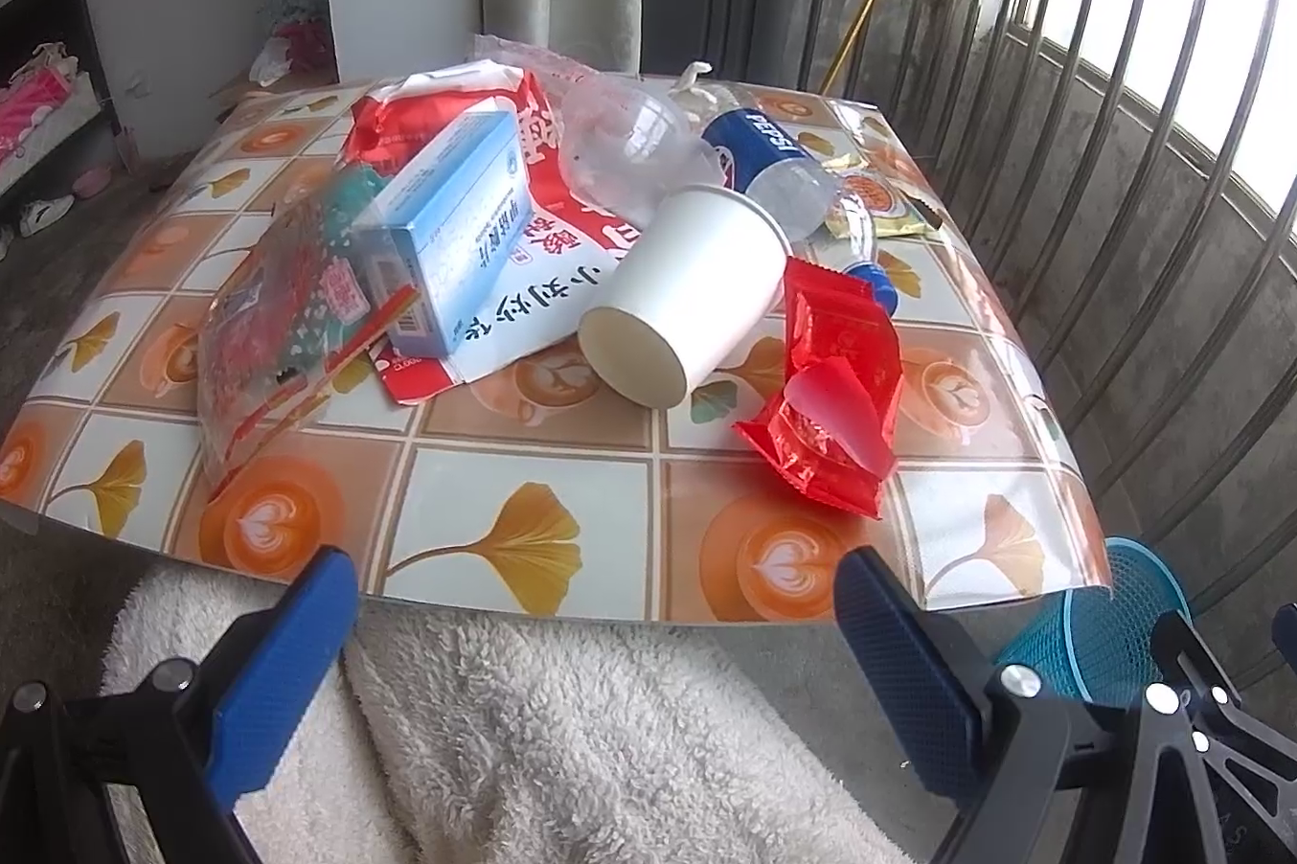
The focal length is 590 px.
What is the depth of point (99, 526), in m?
0.189
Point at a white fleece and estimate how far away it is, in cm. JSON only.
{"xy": [588, 754], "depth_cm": 16.3}
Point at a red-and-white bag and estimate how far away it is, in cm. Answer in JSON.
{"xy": [531, 284], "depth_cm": 29.2}
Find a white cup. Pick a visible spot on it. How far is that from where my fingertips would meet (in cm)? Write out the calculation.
Where the fingertips would meet: pixel (588, 545), depth ≈ 13.1 cm
White cup: pixel (684, 295), depth ≈ 21.5 cm
Forward = object depth - fingertip depth = 21.5 - 13.1 = 8.4 cm
Right of the fingertips ≈ 3.6 cm
Down from the fingertips ≈ -7.1 cm
Total distance = √(forward² + right² + down²) = √(8.4² + 3.6² + (-7.1)²) = 11.6 cm
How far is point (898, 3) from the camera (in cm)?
120.6
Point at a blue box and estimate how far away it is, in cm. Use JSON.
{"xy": [445, 227], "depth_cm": 23.1}
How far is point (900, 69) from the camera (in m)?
1.327
